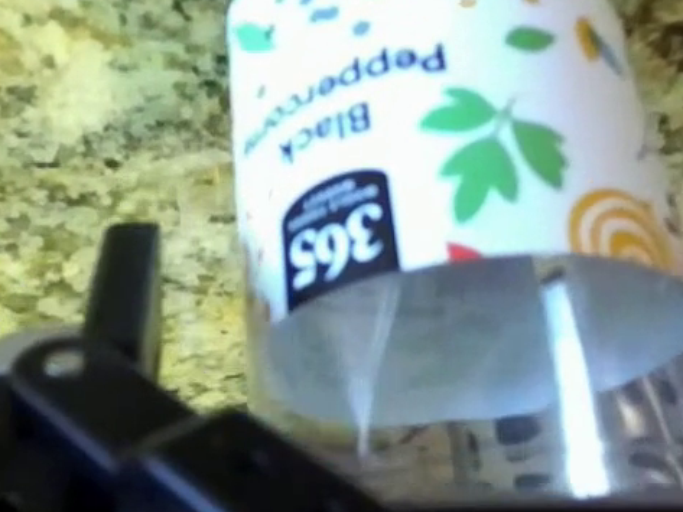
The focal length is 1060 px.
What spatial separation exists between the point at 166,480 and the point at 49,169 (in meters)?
0.19

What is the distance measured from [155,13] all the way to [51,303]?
13.4 cm

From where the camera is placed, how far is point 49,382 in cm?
11.0

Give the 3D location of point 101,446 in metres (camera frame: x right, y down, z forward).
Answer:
(-0.023, 0.018, 0.100)

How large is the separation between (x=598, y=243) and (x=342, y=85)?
1.52 inches

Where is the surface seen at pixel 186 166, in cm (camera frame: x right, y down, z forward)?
(-4.1, -2.3, 27.4)

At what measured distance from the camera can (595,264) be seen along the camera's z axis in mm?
135

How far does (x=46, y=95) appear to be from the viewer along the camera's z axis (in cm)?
24.4

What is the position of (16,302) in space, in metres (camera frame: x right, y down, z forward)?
(-0.101, 0.014, 0.325)

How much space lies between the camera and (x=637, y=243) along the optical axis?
0.14 m

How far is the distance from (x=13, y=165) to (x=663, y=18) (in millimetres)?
162

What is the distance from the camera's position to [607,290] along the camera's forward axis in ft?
0.44

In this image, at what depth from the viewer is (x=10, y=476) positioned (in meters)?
0.11

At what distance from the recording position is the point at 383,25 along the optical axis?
14.3 cm

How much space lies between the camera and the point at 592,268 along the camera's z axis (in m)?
0.14

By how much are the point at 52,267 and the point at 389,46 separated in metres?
0.20

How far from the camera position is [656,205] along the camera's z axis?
0.15 metres
